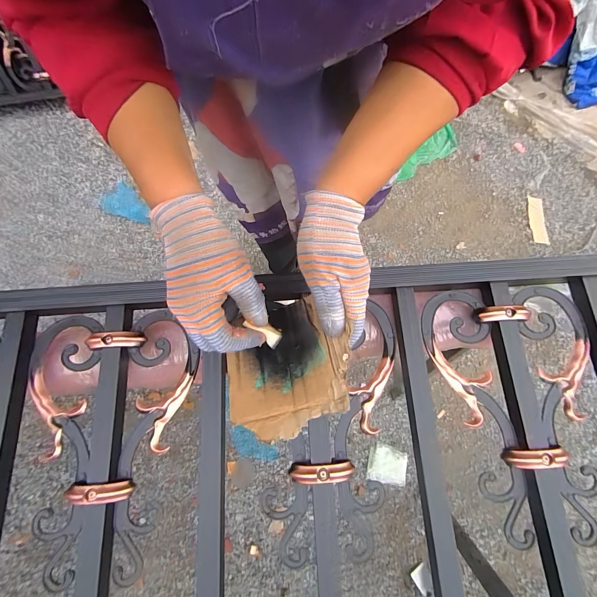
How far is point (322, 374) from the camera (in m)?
0.297
